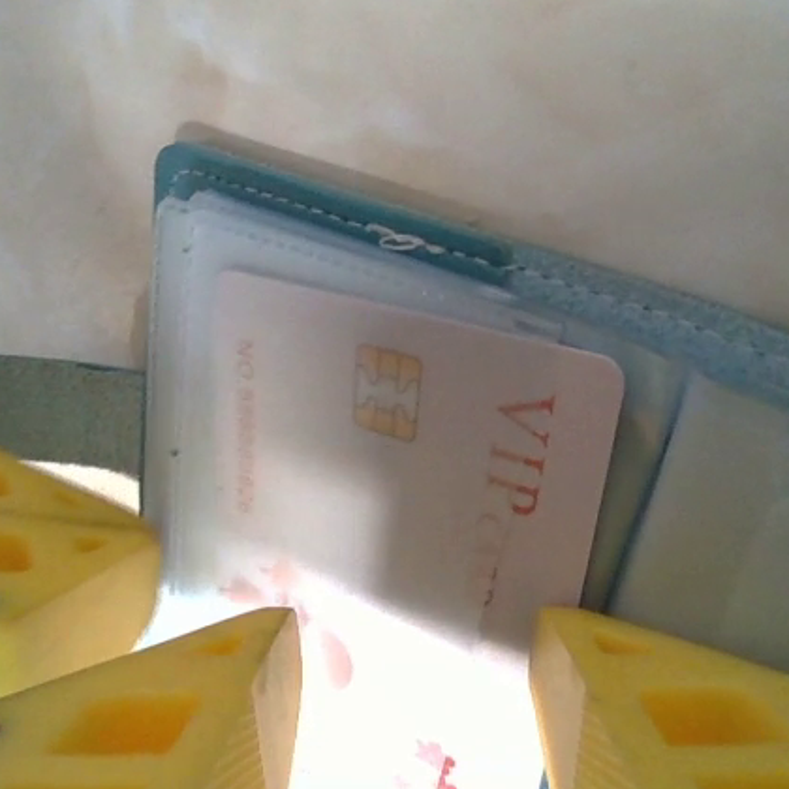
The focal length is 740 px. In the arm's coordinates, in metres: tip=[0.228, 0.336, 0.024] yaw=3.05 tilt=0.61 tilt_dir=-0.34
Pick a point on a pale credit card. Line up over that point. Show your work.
Pale credit card: pixel (397, 449)
Spot straight below the gripper: (444, 618)
Error right in the picture ≈ -0.007 m
Error up in the picture ≈ 0.023 m
Picture right, in the arm's axes = (cos(yaw), sin(yaw)) = (cos(3.05), sin(3.05)) = (-0.996, 0.091)
Picture up, in the arm's axes = (-sin(yaw), cos(yaw)) = (-0.091, -0.996)
Move = error right × picture right + error up × picture up = -0.007 × (-0.996, 0.091) + 0.023 × (-0.091, -0.996) = (0.005, -0.024) m
Target = tip + move = (0.228, 0.336) + (0.005, -0.024) = (0.233, 0.312) m
Distance to move = √(0.005² + (-0.024)²) = 0.025 m
Lined up before moving (within 0.02 m)? 0.025 ≥ 0.02, so no
